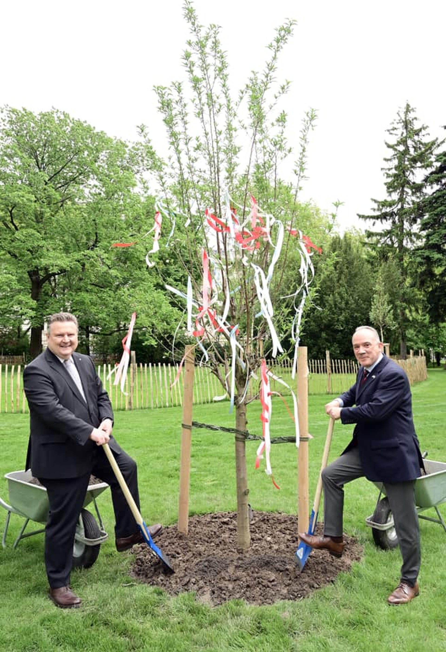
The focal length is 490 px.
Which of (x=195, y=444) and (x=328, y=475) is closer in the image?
(x=328, y=475)

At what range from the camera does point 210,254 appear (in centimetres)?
382

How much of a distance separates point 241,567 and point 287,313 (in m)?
2.54

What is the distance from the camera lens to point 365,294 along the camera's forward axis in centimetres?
2708

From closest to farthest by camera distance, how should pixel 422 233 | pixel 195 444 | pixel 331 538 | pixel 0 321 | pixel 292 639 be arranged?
pixel 292 639
pixel 331 538
pixel 195 444
pixel 0 321
pixel 422 233

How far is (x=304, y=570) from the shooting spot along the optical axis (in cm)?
352

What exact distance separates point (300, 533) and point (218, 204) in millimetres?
2558

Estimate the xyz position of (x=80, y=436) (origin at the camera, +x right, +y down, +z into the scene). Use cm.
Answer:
(-91, 71, 314)

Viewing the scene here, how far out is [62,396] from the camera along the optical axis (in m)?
3.33

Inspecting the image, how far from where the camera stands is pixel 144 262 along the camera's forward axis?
23438 millimetres

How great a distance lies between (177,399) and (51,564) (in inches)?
422

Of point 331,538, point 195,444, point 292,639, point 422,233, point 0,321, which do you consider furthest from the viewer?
point 422,233

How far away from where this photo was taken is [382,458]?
3.23 m

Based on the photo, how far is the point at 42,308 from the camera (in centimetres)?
2150

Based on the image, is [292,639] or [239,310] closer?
[292,639]

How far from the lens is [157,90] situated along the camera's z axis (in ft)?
12.1

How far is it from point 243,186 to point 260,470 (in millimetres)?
4062

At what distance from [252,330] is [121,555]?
6.82 ft

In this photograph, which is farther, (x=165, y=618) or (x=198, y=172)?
(x=198, y=172)

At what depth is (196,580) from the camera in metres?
3.39

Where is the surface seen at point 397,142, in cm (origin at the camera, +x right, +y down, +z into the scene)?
(1044, -1096, 2941)

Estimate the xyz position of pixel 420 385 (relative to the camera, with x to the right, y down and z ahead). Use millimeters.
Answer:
(7848, 2382, 19531)

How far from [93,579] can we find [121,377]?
58.1 inches
